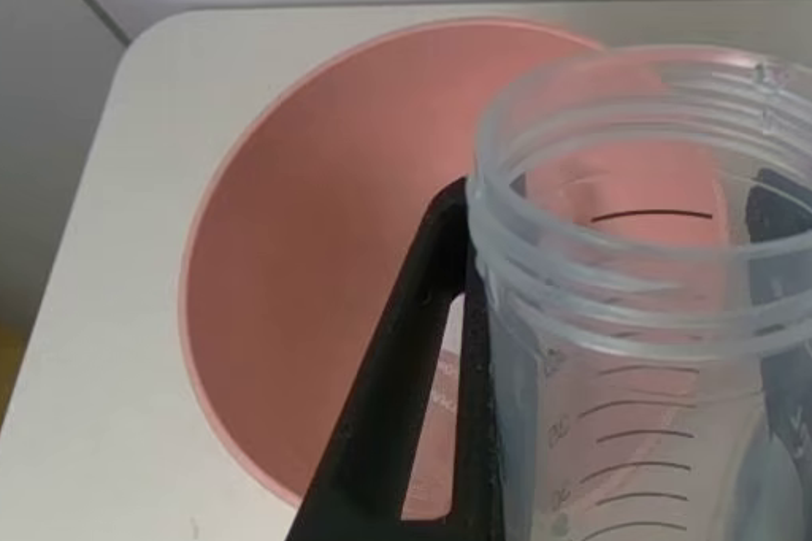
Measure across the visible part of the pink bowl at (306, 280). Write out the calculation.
Physical span ≈ 13.3 cm
Opposite edges: (207, 411), (465, 21)
Span in pixels = √((465 − 207)² + (411 − 21)²) = 468 px
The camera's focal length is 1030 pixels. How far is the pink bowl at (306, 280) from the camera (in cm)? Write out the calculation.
Depth = focal length × physical span ÷ span in pixels = 1030 × 13.3 ÷ 468 = 29.3 cm
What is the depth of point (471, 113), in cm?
32.4
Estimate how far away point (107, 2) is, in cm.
41.3
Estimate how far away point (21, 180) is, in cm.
58.5
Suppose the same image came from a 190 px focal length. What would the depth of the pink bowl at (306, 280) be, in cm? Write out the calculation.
Depth = focal length × physical span ÷ span in pixels = 190 × 13.3 ÷ 468 = 5.4 cm
